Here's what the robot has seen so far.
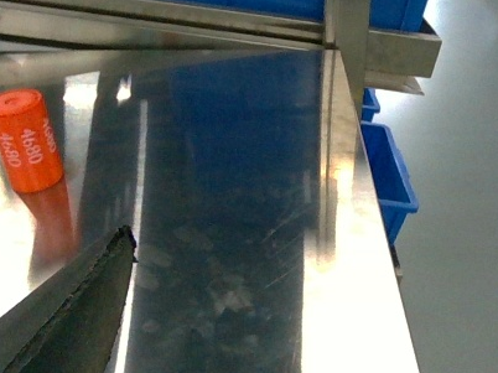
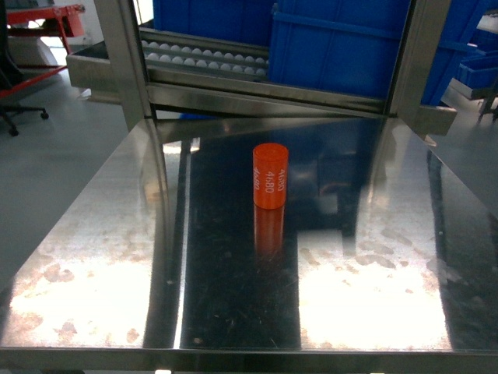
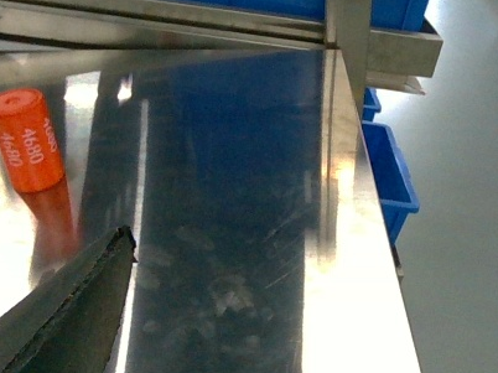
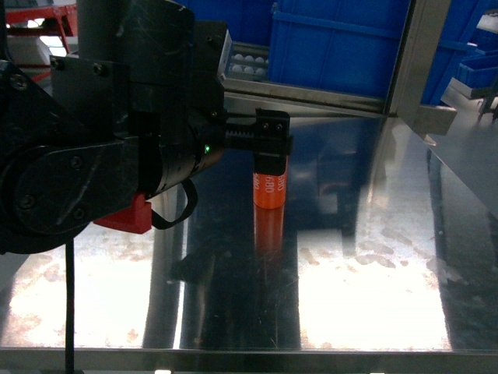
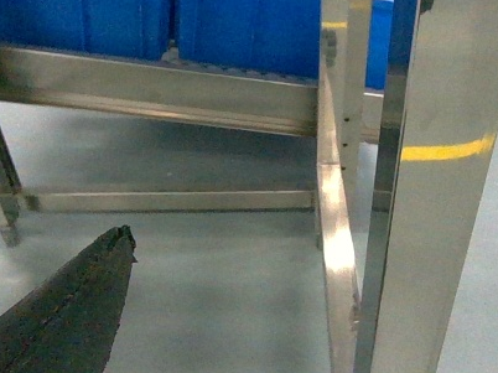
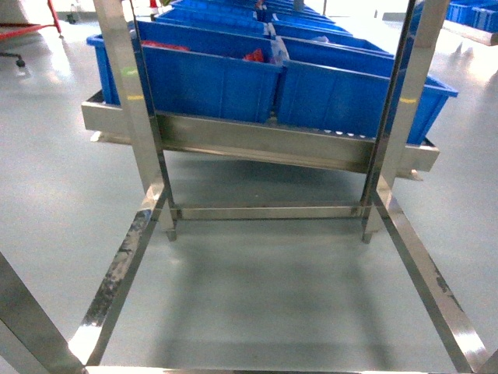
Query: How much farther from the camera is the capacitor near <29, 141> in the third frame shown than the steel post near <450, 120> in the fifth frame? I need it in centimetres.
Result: 23.8 cm
